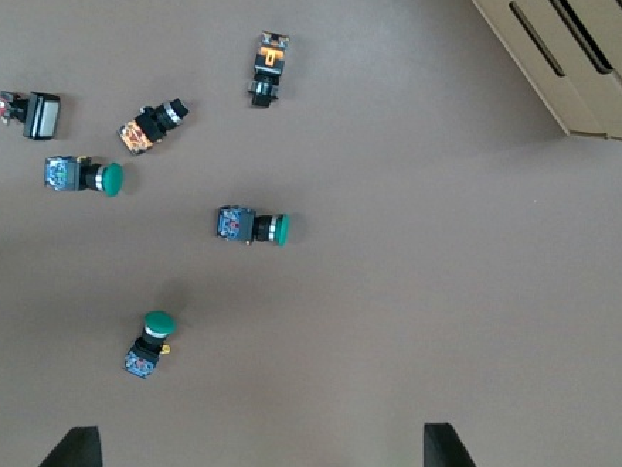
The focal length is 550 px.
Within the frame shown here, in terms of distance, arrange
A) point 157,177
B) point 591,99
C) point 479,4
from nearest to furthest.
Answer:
1. point 591,99
2. point 479,4
3. point 157,177

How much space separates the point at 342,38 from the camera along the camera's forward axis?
0.60 metres

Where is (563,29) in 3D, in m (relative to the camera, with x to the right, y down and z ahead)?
(0.213, -0.173, 0.466)

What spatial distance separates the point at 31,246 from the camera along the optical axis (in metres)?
0.65

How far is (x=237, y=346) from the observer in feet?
2.24

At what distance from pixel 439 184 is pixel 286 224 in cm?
18.3

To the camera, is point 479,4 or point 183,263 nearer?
point 479,4

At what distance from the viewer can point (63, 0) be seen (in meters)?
0.59

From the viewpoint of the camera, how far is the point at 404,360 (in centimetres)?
69.0

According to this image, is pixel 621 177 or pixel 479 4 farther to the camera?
pixel 621 177

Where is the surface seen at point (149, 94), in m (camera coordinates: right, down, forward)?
(-0.181, -0.157, 0.611)

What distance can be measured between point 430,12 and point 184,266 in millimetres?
402

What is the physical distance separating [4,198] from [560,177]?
25.61 inches

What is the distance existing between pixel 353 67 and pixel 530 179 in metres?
0.24

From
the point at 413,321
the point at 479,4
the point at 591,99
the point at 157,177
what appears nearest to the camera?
the point at 591,99

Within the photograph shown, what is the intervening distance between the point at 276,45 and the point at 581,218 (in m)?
0.41

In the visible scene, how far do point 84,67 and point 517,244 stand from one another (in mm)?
539

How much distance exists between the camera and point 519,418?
711 millimetres

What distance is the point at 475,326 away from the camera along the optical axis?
680 millimetres

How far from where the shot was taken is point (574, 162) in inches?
24.97

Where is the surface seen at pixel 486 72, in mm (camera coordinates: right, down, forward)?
(195, -178, 611)

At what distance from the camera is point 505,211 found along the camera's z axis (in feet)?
2.12
